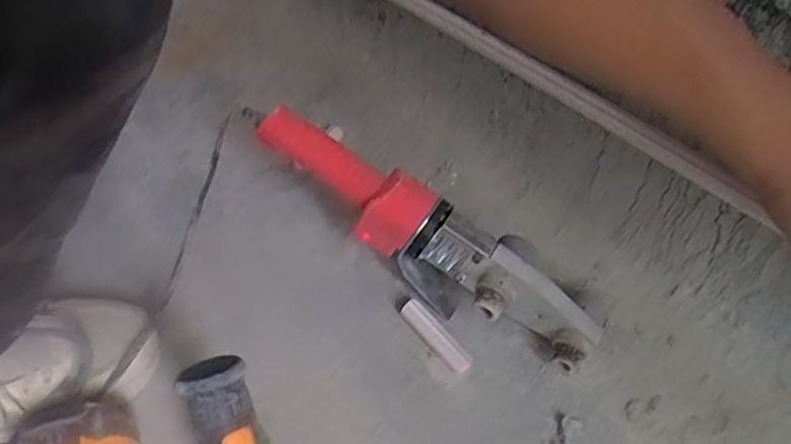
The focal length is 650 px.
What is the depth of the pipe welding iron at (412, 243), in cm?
58.1
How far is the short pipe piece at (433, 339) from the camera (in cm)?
57.5
